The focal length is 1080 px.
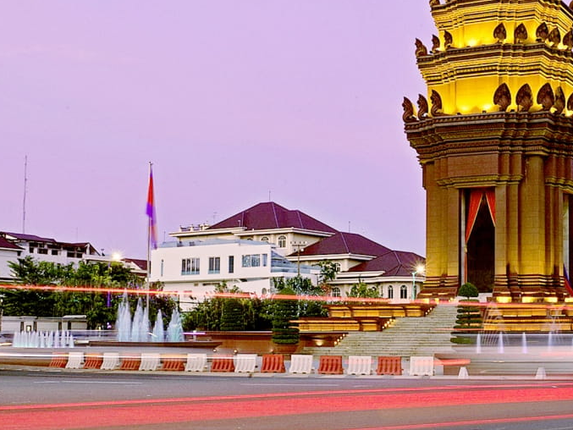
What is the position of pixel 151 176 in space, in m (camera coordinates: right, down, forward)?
(-7.82, -2.26, 63.55)

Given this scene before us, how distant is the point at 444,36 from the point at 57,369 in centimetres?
3089

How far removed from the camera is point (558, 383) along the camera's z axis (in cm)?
3325

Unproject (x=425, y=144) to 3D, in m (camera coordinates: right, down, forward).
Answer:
(7.87, -4.00, 60.90)

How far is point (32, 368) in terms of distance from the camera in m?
42.3

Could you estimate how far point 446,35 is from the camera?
201ft

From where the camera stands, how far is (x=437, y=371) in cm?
3867

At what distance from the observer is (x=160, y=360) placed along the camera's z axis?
42.3 m

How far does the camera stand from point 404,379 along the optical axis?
116 ft

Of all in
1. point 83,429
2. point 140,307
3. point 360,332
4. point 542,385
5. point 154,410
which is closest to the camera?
point 83,429

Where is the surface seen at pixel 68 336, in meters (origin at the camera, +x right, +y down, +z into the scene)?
(-15.27, 8.48, 77.35)

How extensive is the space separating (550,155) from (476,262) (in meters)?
8.62

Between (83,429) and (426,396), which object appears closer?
(83,429)

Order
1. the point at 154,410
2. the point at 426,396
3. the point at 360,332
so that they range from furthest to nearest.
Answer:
the point at 360,332, the point at 426,396, the point at 154,410

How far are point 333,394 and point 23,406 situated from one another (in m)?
7.68

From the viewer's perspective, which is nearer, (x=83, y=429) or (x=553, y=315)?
(x=83, y=429)

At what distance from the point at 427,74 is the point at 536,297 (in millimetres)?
14623

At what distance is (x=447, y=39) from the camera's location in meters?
61.3

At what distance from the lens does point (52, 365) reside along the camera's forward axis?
43952mm

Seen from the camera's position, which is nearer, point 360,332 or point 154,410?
point 154,410

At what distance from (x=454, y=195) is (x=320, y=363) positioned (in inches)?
842

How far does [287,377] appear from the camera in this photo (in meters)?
36.2

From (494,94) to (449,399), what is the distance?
34.7 meters
